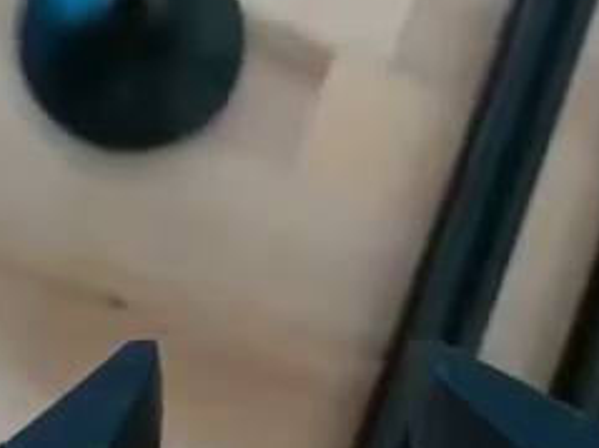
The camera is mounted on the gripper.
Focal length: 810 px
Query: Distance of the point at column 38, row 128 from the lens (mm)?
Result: 242 mm.
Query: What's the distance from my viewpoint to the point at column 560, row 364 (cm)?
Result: 26.2 cm.
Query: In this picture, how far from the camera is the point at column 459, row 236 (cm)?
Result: 24.9 cm.
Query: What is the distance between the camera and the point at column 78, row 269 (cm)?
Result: 24.1 cm.
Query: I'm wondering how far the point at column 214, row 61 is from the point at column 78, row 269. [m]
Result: 0.074 m.
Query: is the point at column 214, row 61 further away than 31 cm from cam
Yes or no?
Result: No.
